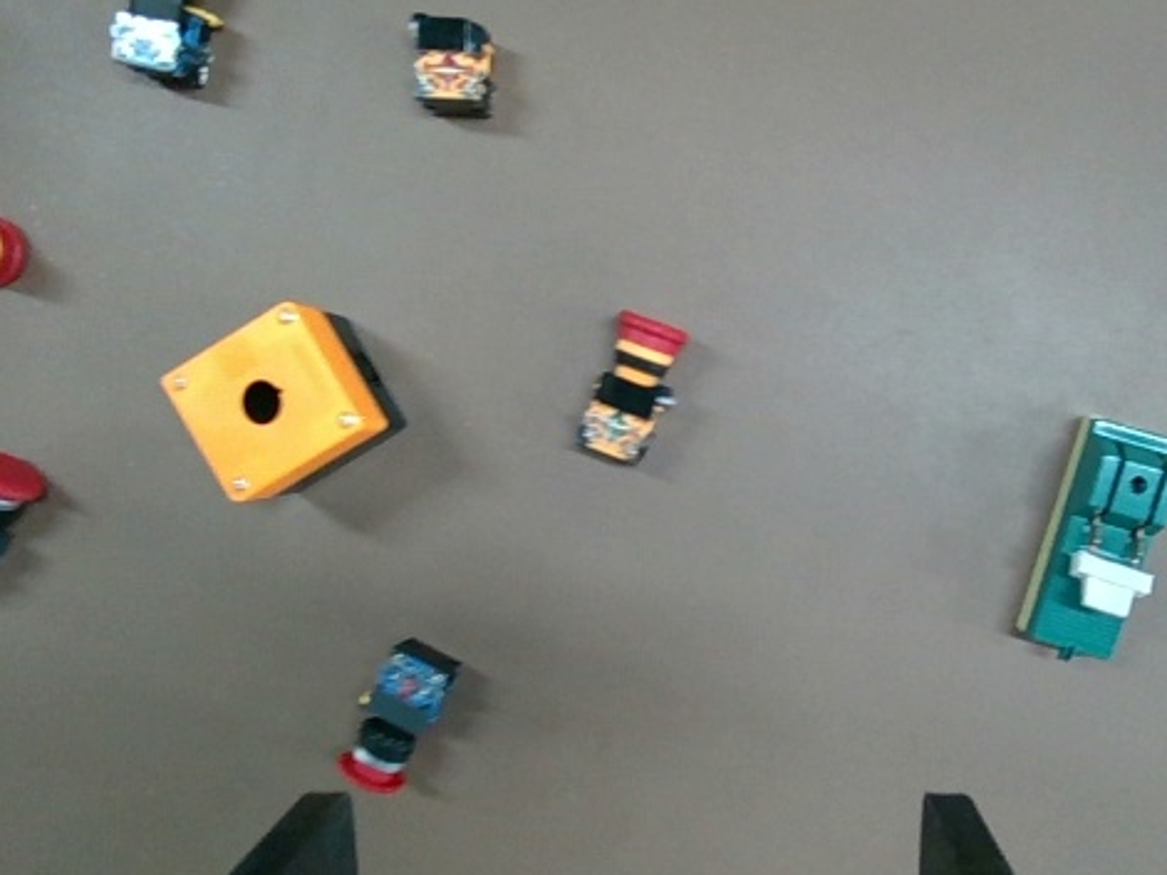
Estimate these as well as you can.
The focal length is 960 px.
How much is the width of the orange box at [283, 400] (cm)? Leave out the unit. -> 9.3
